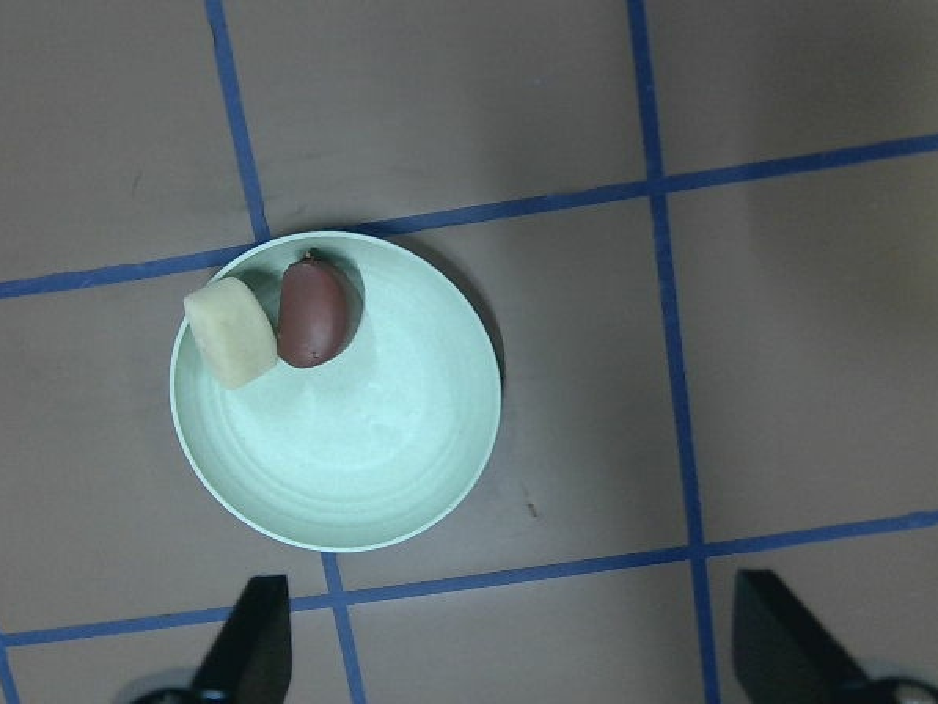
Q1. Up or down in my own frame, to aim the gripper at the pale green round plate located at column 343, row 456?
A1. down

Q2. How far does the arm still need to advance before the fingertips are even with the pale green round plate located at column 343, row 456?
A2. 0.307 m

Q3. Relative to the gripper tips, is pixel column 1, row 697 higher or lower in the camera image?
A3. lower

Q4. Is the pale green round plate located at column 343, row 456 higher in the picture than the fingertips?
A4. yes

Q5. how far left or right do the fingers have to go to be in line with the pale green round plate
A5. left: 0.084 m

